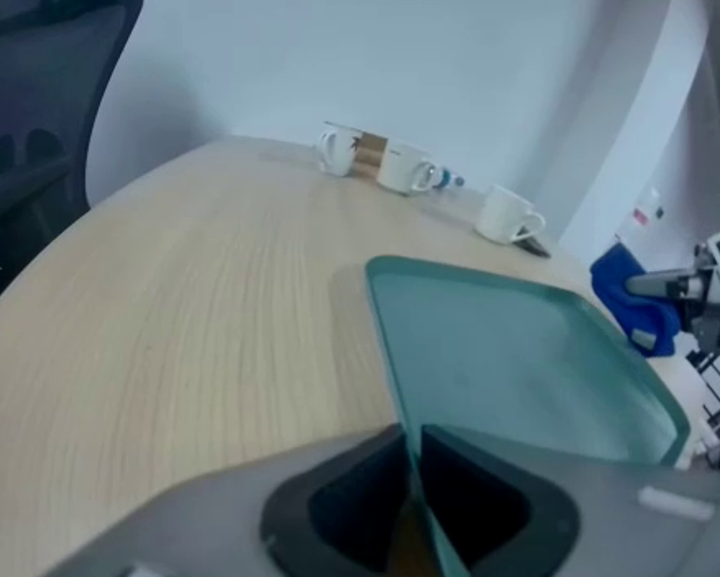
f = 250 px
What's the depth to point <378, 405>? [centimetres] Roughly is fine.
12 cm

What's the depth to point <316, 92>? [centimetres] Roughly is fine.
65 cm

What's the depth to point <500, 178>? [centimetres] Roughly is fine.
93 cm

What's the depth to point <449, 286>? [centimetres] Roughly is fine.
21 cm

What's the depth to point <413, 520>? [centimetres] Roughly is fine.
8 cm

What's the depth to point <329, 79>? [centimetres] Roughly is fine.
64 cm

